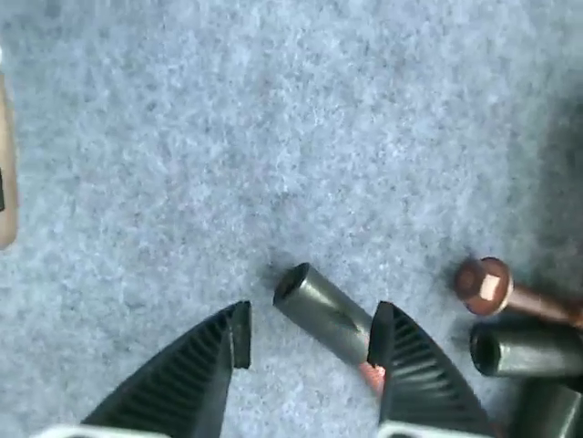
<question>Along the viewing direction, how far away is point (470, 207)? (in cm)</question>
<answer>Depth: 16.0 cm.</answer>
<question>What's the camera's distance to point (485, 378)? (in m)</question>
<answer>I'd estimate 0.172 m.</answer>
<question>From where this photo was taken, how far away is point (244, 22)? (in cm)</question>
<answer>Somewhere near 13.0 cm.</answer>
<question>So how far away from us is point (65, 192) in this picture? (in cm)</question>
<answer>Maybe 13.0 cm.</answer>
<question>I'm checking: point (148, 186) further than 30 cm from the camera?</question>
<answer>No</answer>
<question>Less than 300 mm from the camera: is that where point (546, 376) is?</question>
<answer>Yes</answer>
